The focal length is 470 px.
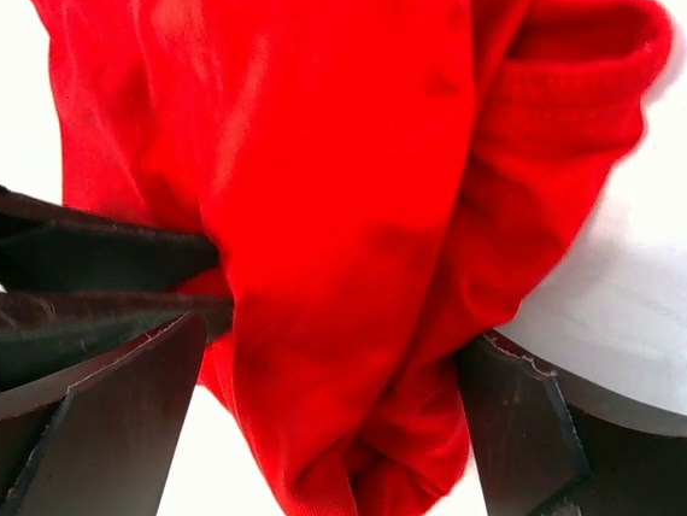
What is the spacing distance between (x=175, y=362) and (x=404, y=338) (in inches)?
2.42

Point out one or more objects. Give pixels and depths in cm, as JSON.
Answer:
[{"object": "shirt", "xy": [324, 193], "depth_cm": 12.6}]

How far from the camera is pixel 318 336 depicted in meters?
0.13

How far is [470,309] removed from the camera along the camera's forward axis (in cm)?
12.2

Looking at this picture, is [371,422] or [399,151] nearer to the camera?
[399,151]

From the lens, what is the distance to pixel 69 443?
0.255 ft

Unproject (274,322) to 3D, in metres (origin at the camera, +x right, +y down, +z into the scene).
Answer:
(-0.020, 0.019, 0.136)

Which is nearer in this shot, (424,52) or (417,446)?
(424,52)

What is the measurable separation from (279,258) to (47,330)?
7.4cm

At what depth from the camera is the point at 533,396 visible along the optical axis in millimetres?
88

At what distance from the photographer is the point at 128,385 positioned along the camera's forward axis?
0.321 feet

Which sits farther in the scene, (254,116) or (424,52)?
(254,116)

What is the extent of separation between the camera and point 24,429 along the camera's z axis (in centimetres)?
6.7

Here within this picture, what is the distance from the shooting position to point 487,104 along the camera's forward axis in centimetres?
11.0

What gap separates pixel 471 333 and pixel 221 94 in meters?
0.10

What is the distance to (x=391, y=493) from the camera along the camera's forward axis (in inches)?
5.74

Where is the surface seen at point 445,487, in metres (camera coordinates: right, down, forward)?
(0.032, 0.073, 0.146)

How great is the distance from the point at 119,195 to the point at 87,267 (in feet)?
0.14
